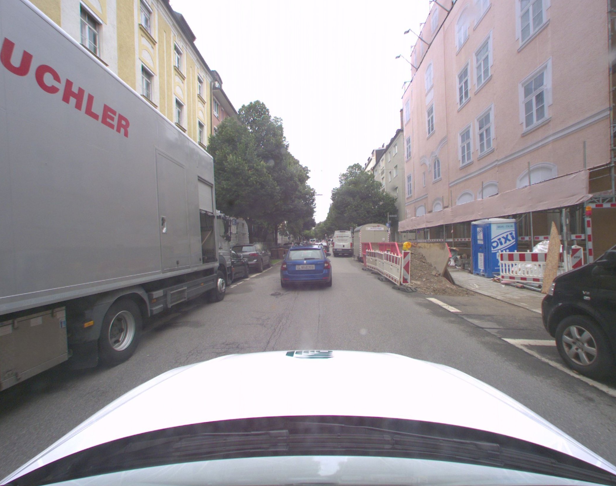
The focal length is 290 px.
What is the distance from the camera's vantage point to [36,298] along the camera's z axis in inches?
102

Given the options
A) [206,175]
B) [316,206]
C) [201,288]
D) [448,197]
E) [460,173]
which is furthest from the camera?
[316,206]

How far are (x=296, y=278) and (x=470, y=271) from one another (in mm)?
8662

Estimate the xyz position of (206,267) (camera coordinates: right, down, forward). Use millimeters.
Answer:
(-2295, 544, 6414)

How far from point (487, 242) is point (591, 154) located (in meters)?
3.92

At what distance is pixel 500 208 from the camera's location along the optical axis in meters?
12.2

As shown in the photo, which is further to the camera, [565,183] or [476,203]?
[476,203]

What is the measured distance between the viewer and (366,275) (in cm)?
1274

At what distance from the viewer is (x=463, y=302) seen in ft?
23.6

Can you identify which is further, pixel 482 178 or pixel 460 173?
pixel 460 173

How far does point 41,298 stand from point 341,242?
87.5ft

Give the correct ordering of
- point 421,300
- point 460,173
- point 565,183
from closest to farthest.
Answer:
point 421,300 < point 565,183 < point 460,173

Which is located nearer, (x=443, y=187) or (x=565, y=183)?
(x=565, y=183)

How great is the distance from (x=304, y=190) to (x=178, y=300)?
28.9m

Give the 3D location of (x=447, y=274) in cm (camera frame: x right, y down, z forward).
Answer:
(608, 135, 1248)

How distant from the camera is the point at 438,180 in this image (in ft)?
66.2

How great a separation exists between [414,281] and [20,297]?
9261 mm

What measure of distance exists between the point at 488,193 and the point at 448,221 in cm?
315

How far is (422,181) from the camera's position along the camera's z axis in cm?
2346

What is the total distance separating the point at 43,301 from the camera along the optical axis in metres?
2.63

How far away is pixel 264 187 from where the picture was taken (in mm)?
18735

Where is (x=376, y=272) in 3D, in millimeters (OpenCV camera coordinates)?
(3220, 1394, 13479)

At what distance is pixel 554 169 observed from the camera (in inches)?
402
